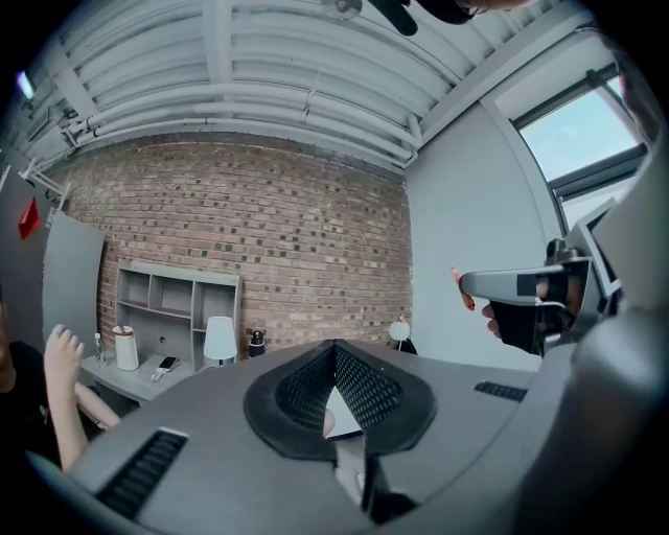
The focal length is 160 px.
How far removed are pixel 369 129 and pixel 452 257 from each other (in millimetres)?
1216

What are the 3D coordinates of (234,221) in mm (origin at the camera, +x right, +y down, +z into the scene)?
(-645, -290, 925)

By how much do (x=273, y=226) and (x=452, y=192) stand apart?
4.667 feet

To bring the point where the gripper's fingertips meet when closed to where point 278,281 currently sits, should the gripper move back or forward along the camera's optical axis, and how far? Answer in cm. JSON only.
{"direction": "forward", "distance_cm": 87.9}

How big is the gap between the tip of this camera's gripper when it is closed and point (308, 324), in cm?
99.6

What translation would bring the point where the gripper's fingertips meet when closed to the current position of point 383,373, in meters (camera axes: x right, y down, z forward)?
(0.015, -0.004, -0.048)

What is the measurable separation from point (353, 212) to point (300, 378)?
1.254 meters

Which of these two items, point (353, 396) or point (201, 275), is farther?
point (201, 275)

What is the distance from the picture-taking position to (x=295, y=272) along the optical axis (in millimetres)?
1029

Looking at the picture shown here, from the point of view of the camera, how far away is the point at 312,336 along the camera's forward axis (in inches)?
40.27

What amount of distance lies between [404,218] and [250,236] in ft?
4.308

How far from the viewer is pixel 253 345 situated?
31.27 inches

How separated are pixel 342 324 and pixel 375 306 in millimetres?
307

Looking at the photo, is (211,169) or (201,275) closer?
(201,275)

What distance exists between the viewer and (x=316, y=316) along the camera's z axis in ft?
3.432

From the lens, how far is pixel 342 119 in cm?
95.0

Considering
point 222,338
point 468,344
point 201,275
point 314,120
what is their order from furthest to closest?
point 314,120 > point 468,344 > point 201,275 > point 222,338

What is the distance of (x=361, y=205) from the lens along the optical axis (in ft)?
4.080

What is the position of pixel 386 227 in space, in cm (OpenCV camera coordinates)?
(46.5, -32.6, 130.6)

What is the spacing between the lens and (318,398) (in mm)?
79

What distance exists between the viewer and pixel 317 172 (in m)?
1.146

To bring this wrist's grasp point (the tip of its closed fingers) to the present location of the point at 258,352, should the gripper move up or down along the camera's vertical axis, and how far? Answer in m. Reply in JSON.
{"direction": "down", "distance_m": 0.458}

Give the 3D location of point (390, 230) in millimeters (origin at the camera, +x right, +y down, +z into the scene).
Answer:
(507, -302, 1318)

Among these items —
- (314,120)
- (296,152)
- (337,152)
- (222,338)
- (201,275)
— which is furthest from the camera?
(337,152)

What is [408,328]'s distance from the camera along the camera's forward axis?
2.975ft

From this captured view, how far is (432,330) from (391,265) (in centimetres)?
65.0

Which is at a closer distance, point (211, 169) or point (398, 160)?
point (211, 169)
